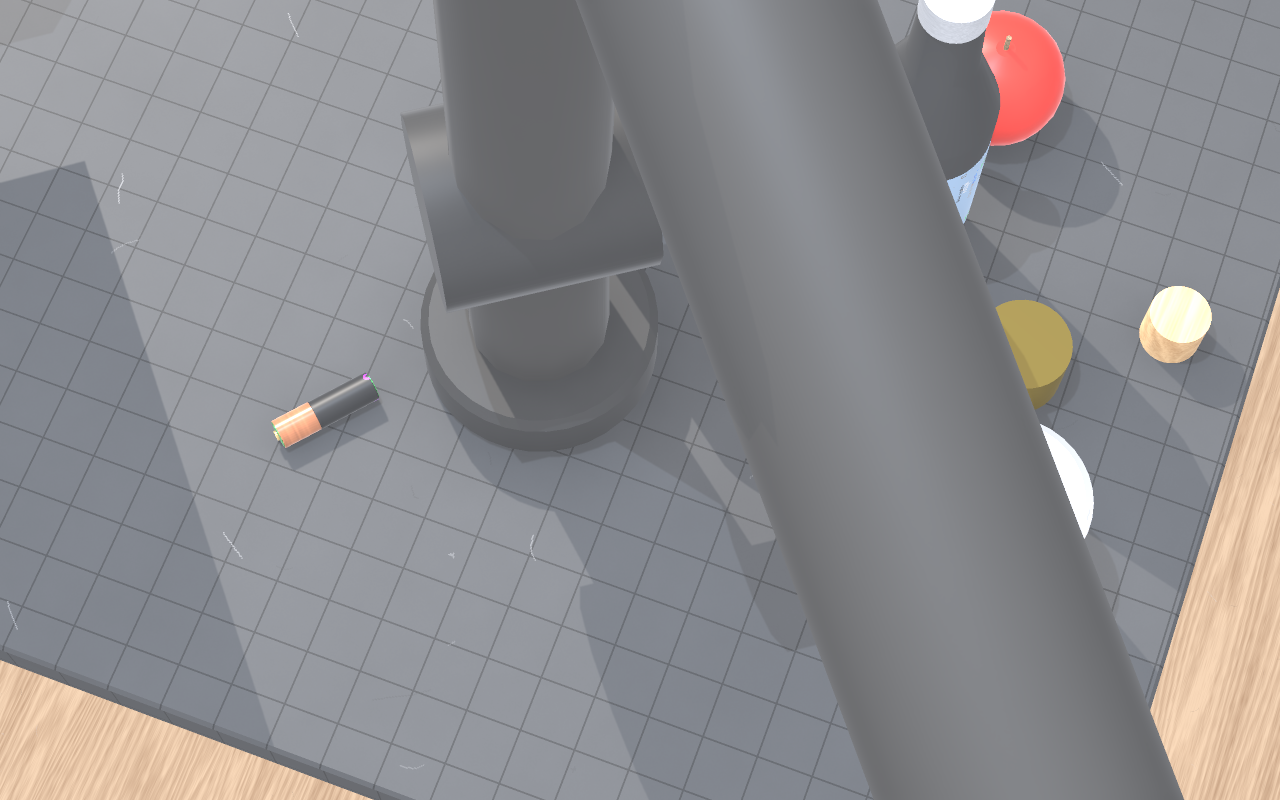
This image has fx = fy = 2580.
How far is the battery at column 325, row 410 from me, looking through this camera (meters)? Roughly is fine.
1.2 m
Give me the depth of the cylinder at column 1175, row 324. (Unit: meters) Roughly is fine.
1.2 m
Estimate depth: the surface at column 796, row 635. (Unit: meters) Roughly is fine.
1.2 m
